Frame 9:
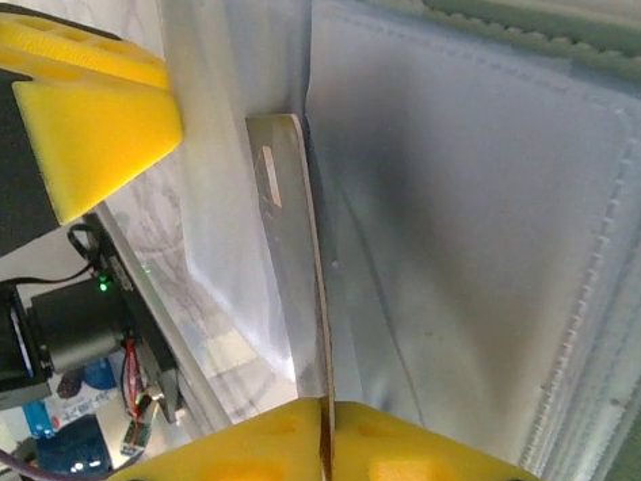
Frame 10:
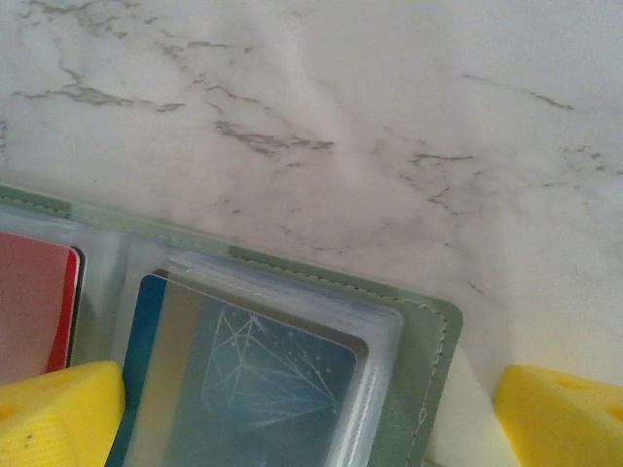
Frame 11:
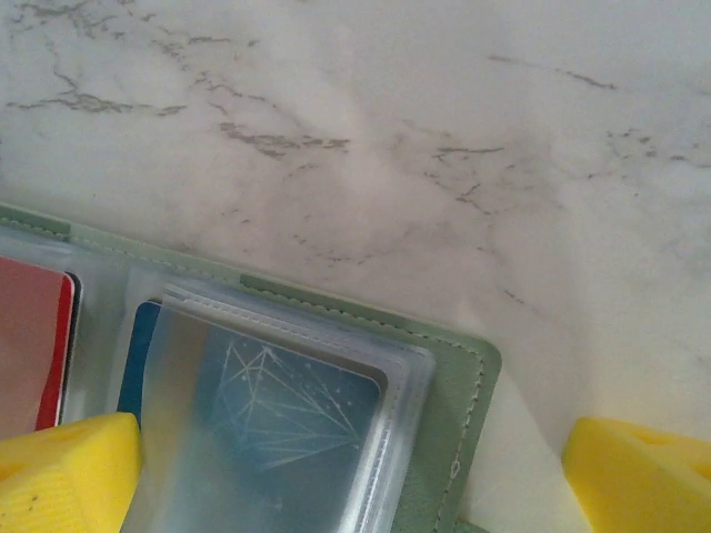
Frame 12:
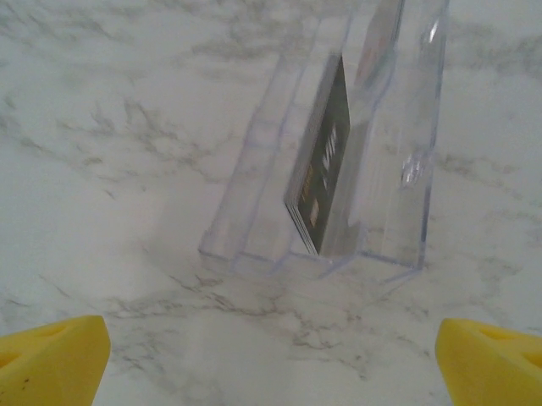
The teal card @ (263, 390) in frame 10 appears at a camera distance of 8.8 centimetres.
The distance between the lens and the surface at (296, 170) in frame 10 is 9.4 centimetres.
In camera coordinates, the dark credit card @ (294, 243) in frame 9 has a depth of 10.9 centimetres.
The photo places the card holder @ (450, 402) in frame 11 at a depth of 9.4 centimetres.
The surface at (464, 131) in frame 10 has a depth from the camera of 8.8 centimetres.
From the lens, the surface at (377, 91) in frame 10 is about 9.0 centimetres away.
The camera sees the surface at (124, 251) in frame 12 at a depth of 21.7 centimetres.
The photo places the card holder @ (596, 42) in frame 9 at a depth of 5.9 centimetres.
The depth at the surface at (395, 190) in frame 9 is 8.8 centimetres.
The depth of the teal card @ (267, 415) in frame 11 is 9.0 centimetres.
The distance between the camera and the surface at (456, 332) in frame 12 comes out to 8.4 centimetres.
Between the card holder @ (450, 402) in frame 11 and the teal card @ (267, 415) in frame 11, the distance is 3.9 centimetres.
